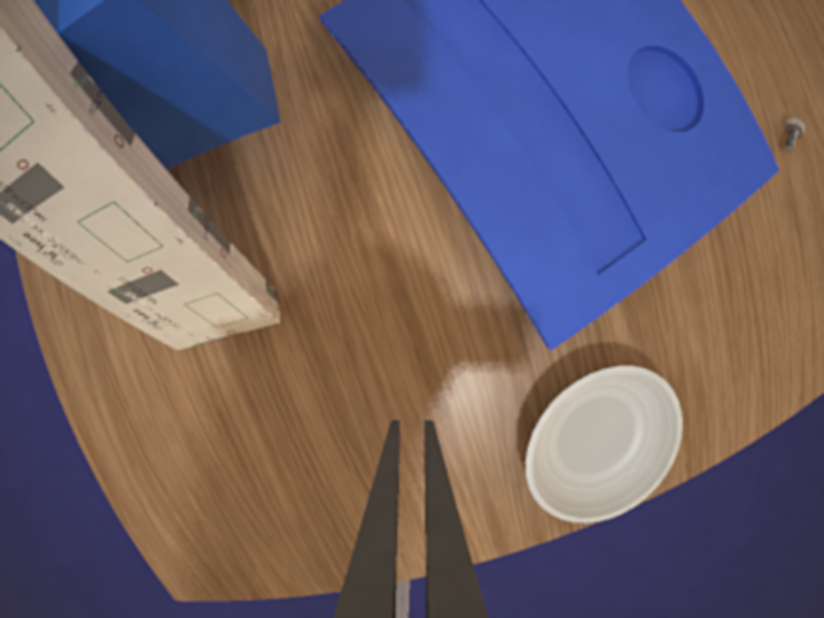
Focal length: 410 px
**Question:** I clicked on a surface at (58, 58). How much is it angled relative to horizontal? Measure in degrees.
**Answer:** 90

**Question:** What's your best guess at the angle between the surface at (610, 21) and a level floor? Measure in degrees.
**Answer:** 0

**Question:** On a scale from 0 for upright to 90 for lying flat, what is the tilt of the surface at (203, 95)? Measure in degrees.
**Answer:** 0

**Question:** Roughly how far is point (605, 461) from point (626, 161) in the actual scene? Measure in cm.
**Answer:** 15.5

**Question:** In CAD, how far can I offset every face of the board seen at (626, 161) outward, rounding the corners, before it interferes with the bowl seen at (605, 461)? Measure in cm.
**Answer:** 1.9

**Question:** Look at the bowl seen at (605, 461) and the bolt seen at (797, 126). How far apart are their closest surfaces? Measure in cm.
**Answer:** 17.0

